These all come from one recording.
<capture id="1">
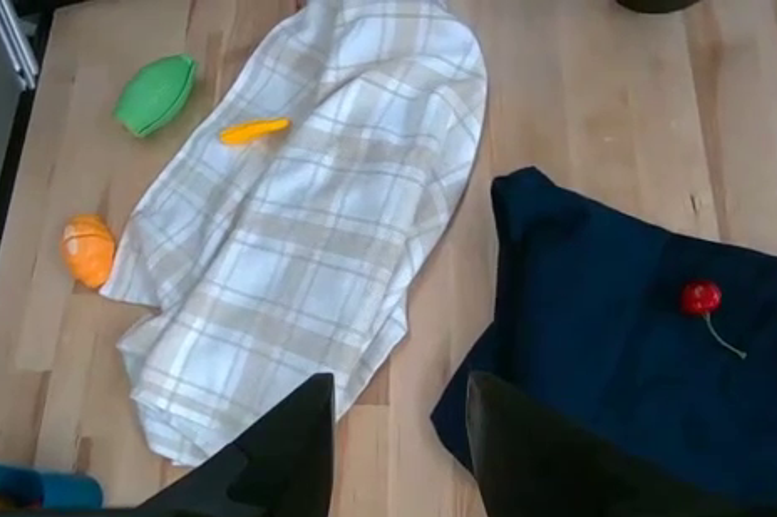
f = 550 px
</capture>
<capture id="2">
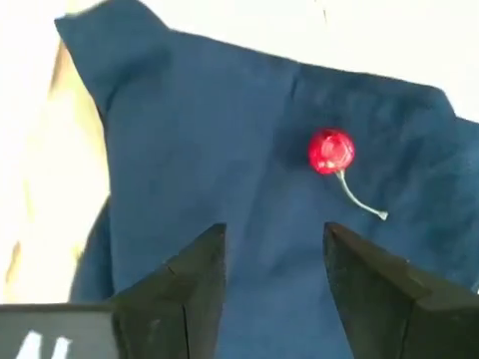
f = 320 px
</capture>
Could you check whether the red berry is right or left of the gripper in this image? Right.
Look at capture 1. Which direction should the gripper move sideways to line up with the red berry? Right.
